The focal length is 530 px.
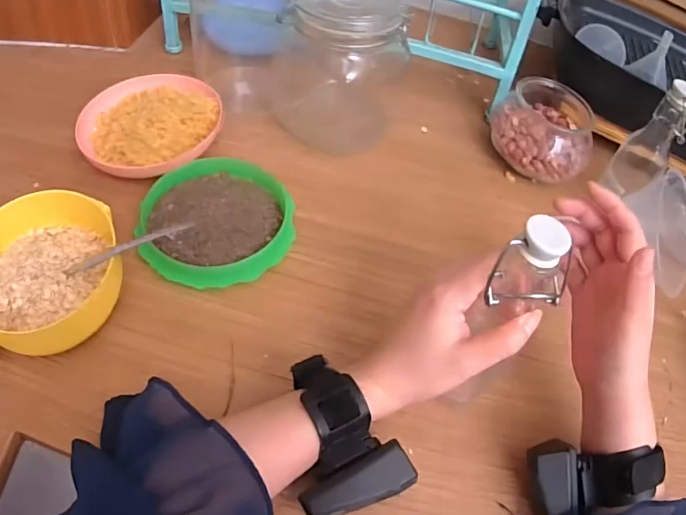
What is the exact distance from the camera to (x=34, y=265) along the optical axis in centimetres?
34.7

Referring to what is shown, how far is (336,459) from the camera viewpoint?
30.1cm

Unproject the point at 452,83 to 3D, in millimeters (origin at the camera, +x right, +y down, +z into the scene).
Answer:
(133, -209, 602)

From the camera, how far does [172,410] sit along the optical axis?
0.292m

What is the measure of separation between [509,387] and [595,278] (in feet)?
0.356

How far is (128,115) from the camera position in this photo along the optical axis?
1.549 ft

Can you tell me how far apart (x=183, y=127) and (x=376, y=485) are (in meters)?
0.349

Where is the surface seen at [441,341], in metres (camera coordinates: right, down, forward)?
(0.058, 0.048, 0.302)

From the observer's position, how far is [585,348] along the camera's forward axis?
32.2 centimetres

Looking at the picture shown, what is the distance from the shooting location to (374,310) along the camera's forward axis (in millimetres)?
404

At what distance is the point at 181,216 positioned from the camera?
42.0 cm

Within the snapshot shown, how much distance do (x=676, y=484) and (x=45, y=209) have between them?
1.898ft

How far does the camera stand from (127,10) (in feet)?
1.792

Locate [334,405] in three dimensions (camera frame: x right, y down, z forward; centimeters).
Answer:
(-0.4, 8.5, 29.7)

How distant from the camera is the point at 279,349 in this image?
37.6 cm
